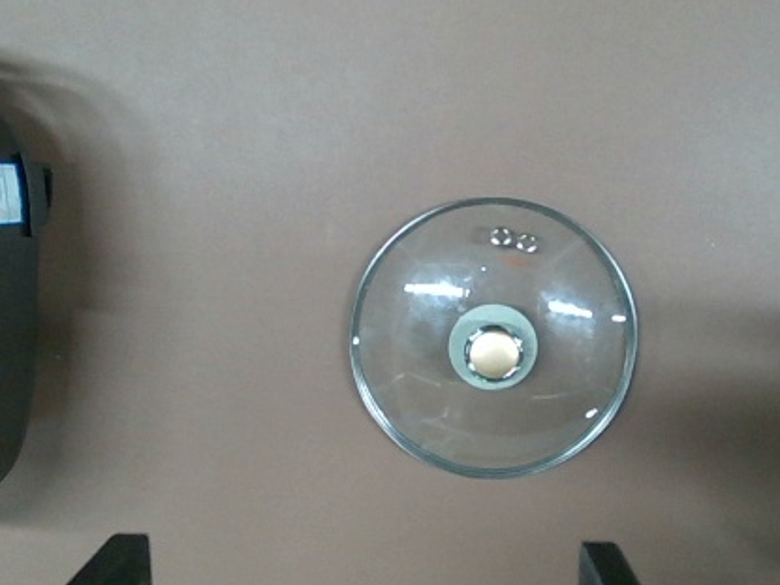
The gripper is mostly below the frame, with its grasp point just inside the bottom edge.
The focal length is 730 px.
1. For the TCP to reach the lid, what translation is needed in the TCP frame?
right 7.4 centimetres, up 0.2 centimetres, forward 40.1 centimetres
